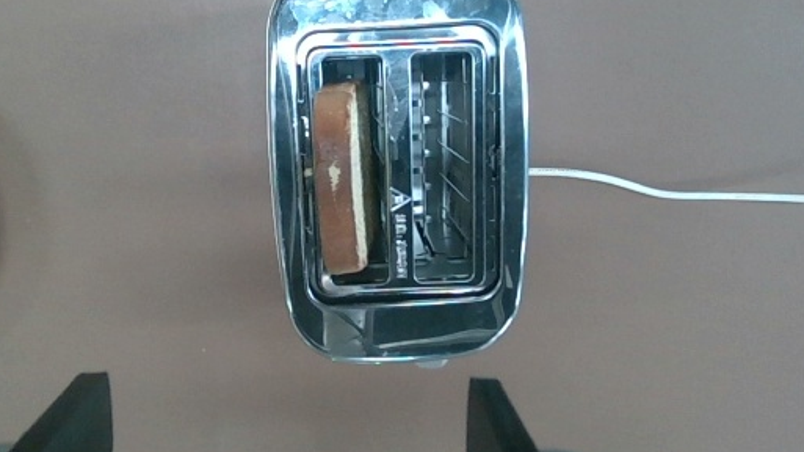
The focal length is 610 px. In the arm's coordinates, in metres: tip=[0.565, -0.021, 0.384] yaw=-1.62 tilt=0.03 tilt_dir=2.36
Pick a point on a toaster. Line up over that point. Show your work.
Toaster: at (397, 82)
Going straight down, the gripper lands at: (319, 238)
Offset right in the picture: about 0.045 m
Offset up in the picture: about 0.083 m
Picture right, in the arm's axes = (cos(yaw), sin(yaw)) = (cos(-1.62), sin(-1.62)) = (-0.049, -0.999)
Picture up, in the arm's axes = (-sin(yaw), cos(yaw)) = (0.999, -0.049)
Move = offset right * picture right + offset up * picture up = 0.045 * (-0.049, -0.999) + 0.083 * (0.999, -0.049) = (0.081, -0.049) m
Goal = tip + move = (0.565, -0.021) + (0.081, -0.049) = (0.646, -0.070) m
Distance to move = sqrt(0.081^2 + (-0.049)^2) = 0.095 m
Lined up already (within 0.02 m)? 0.095 >= 0.02, so no
